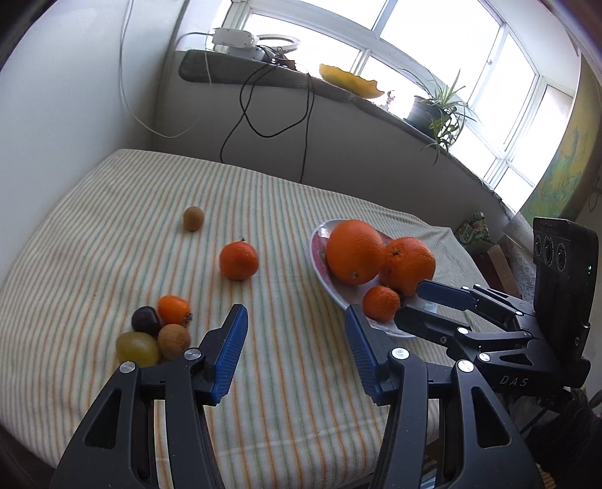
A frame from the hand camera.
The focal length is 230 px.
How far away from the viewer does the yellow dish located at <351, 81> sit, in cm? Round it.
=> approximately 45 centimeters
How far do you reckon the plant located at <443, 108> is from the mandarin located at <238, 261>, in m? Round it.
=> approximately 0.73 meters
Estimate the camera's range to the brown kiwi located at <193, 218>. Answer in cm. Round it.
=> approximately 23 centimeters
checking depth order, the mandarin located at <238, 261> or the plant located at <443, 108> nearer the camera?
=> the mandarin
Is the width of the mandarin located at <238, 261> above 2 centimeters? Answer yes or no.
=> yes
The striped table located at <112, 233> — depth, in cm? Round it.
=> approximately 18 centimeters
